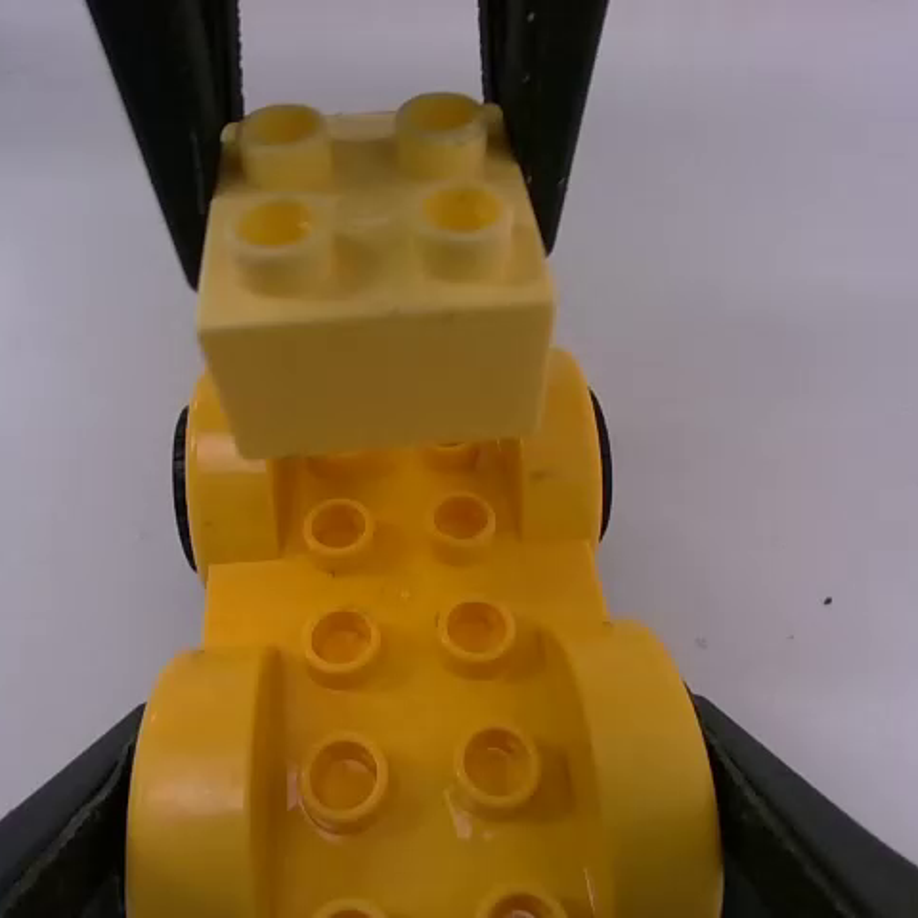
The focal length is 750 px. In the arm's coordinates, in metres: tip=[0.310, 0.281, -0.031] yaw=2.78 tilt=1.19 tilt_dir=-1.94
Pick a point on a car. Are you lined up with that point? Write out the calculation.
Car: pixel (406, 584)
Where the gripper would land if lowered vertically: (426, 742)
Gap right in the image ~ -0.003 m
Gap up in the image ~ 0.017 m
Image right, in the arm's axes = (cos(yaw), sin(yaw)) = (cos(2.78), sin(2.78)) = (-0.935, 0.354)
Image up, in the arm's axes = (-sin(yaw), cos(yaw)) = (-0.354, -0.935)
Move = gap right * image right + gap up * image up = -0.003 * (-0.935, 0.354) + 0.017 * (-0.354, -0.935) = (-0.003, -0.017) m
Goal = tip + move = (0.310, 0.281) + (-0.003, -0.017) = (0.307, 0.264) m
Distance to move = sqrt((-0.003)**2 + (-0.017)**2) = 0.017 m
Lined up (within 0.02 m)? 0.017 < 0.02, so yes
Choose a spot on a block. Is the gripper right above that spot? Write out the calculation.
Block: pixel (381, 366)
Where the gripper would land if lowered vertically: (426, 742)
Gap right in the image ~ -0.005 m
Gap up in the image ~ 0.017 m
Image right, in the arm's axes = (cos(yaw), sin(yaw)) = (cos(2.78), sin(2.78)) = (-0.935, 0.354)
Image up, in the arm's axes = (-sin(yaw), cos(yaw)) = (-0.354, -0.935)
Move = gap right * image right + gap up * image up = -0.005 * (-0.935, 0.354) + 0.017 * (-0.354, -0.935) = (-0.001, -0.018) m
Goal = tip + move = (0.310, 0.281) + (-0.001, -0.018) = (0.309, 0.263) m
Distance to move = sqrt((-0.001)**2 + (-0.018)**2) = 0.018 m
Lined up (within 0.02 m)? 0.018 < 0.02, so yes
